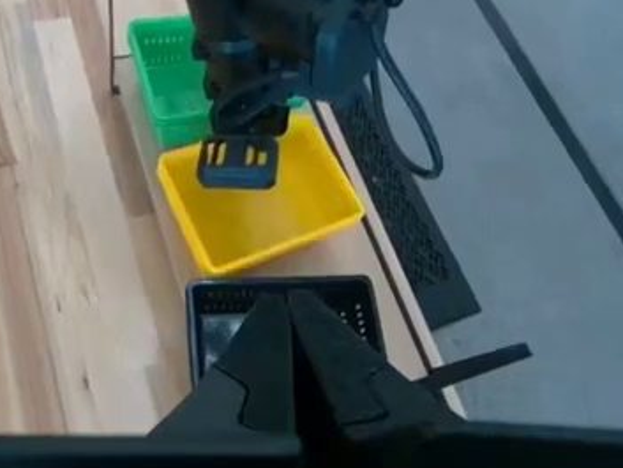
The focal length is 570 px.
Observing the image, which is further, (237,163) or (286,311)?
(237,163)

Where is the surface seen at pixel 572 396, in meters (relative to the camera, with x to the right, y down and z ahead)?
(0.693, 0.438, 1.664)

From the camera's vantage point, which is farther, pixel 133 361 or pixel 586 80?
pixel 586 80

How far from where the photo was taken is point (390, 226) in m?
0.994

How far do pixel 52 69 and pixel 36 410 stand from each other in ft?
1.213

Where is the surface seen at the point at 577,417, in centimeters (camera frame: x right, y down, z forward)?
(69.8, 48.8, 164.4)

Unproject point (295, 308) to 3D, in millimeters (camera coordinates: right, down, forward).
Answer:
(-3, 13, 98)

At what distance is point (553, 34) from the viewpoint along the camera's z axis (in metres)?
2.313

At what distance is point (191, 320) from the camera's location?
1.417 ft

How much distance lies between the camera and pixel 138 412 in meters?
0.494

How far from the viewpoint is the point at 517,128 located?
80.09 inches

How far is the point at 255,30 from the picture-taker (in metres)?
0.340

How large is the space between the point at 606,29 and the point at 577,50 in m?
0.221

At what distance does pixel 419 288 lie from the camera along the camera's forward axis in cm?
96.1

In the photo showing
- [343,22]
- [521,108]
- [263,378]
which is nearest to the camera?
[263,378]

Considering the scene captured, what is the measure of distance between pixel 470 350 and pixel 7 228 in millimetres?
1352

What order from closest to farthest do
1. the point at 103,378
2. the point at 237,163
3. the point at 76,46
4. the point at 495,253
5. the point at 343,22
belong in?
1. the point at 343,22
2. the point at 237,163
3. the point at 103,378
4. the point at 76,46
5. the point at 495,253

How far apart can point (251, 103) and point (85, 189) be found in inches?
9.62

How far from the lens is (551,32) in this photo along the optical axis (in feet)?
7.594

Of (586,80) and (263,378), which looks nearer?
(263,378)

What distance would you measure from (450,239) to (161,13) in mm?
1252

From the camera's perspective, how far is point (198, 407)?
63 millimetres

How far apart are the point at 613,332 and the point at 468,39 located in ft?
3.593
